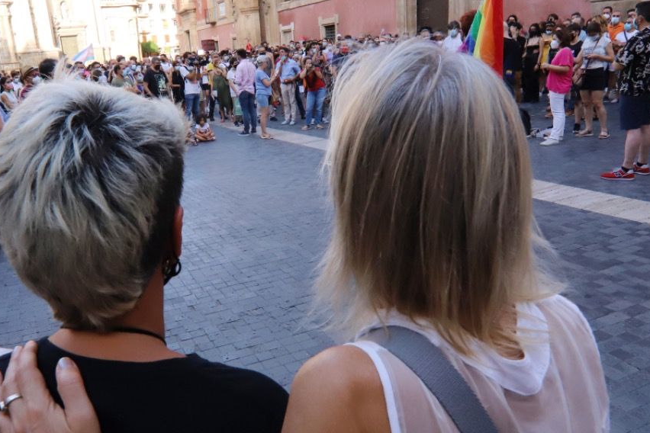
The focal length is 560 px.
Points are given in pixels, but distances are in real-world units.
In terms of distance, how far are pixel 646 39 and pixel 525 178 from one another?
686 cm

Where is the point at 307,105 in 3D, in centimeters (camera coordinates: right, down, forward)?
(-55, -292, 1474)

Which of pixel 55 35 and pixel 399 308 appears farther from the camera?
pixel 55 35

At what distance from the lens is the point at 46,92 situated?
102cm

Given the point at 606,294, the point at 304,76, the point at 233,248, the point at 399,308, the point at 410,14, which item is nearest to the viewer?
the point at 399,308

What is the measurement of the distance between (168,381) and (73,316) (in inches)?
8.8

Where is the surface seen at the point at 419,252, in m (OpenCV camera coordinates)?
(0.15, 0.06, 0.94)

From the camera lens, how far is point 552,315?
1.10 metres

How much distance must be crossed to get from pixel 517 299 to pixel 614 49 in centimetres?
1085

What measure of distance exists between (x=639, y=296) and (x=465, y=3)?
38.9 feet

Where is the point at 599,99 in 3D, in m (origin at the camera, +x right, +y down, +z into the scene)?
(4.18, -1.83, 9.41)

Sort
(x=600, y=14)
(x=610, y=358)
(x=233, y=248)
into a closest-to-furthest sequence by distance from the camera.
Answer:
(x=610, y=358), (x=233, y=248), (x=600, y=14)

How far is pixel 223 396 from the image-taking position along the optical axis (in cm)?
90

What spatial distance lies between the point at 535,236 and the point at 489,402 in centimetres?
38

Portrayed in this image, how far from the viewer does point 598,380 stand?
3.62 ft

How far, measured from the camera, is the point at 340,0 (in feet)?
66.3

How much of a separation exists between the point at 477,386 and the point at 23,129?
2.91 feet

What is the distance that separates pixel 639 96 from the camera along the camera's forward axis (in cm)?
680

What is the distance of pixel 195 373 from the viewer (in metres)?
0.91

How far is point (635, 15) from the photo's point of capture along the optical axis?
11.1m

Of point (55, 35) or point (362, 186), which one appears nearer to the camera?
point (362, 186)

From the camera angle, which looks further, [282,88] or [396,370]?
[282,88]

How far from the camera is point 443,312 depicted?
94 centimetres
